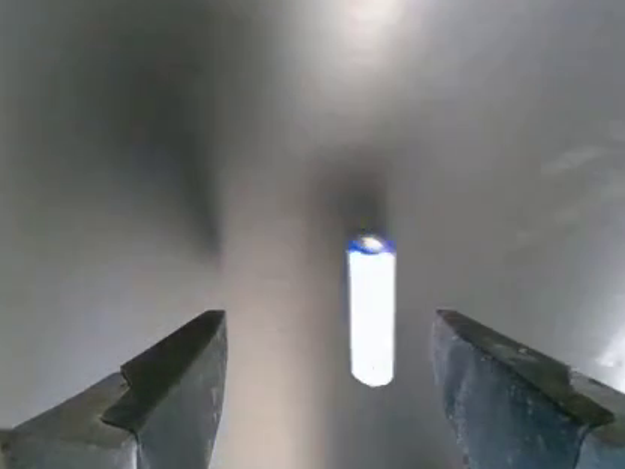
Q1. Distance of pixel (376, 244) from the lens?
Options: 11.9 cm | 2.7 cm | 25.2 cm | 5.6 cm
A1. 11.9 cm

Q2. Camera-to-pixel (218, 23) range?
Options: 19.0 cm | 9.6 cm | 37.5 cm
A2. 9.6 cm

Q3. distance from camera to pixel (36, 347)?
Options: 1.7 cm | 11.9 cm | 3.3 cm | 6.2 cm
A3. 11.9 cm

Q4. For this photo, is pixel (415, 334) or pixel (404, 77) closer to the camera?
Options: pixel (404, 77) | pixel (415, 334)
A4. pixel (404, 77)

